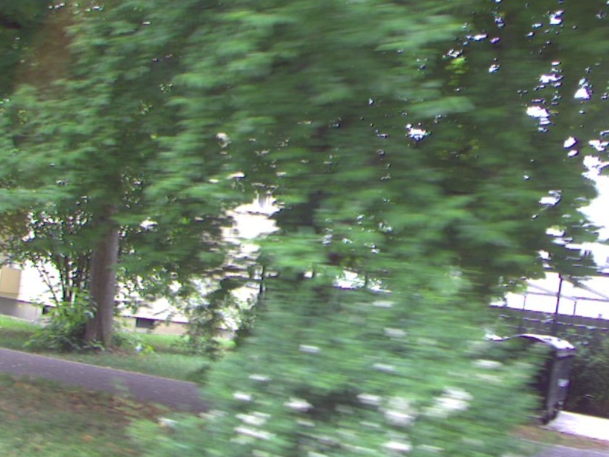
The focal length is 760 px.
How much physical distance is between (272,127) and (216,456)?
11.9 feet

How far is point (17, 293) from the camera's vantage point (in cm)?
2563

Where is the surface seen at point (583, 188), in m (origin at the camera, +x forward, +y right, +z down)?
(4.93, 1.78, -0.24)

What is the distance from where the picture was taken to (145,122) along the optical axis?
5530 millimetres

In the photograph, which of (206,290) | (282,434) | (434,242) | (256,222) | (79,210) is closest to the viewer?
(282,434)

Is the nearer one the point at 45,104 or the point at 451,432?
the point at 451,432

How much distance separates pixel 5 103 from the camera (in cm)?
661

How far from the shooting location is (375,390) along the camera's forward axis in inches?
120

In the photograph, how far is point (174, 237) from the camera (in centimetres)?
614

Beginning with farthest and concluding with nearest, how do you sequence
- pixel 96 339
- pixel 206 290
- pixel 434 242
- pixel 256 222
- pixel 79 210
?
pixel 96 339
pixel 206 290
pixel 79 210
pixel 256 222
pixel 434 242

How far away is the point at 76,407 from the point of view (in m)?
8.72

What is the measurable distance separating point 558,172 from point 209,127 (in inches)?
86.4

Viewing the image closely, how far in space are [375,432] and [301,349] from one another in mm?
647

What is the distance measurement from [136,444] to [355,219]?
13.2ft

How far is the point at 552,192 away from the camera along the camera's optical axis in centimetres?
518

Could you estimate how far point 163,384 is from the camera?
11825mm

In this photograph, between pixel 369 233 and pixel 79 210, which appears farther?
pixel 79 210

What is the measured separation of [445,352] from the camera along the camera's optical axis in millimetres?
3217

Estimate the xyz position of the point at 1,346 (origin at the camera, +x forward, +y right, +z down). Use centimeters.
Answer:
(1524, -609, 229)

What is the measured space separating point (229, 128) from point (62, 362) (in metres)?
10.6

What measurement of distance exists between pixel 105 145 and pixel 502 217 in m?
2.64

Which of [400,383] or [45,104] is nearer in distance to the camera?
[400,383]

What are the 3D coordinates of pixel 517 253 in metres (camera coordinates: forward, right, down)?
(4.08, 1.14, 0.13)
